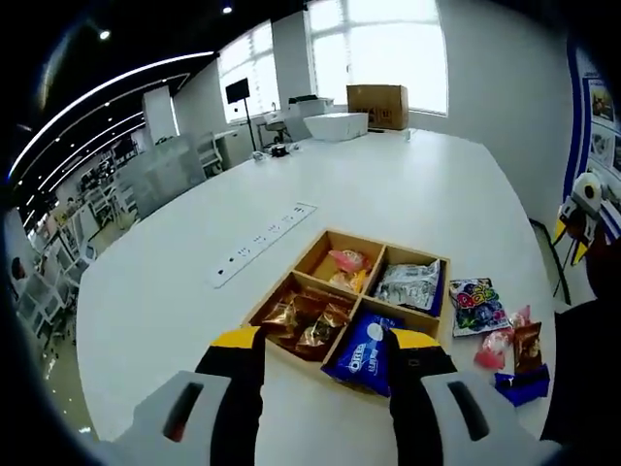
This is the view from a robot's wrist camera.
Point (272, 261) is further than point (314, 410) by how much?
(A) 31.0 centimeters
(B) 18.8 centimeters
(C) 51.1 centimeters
(B)

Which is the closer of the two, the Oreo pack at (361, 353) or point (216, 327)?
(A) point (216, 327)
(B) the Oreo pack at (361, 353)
(B)

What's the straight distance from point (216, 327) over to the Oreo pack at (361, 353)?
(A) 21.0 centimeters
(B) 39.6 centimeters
(A)

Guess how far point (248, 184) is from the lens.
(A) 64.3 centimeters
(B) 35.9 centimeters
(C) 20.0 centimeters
(A)

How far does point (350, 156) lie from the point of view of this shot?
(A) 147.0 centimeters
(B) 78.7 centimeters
(B)

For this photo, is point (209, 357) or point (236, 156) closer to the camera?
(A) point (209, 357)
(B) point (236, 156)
(A)

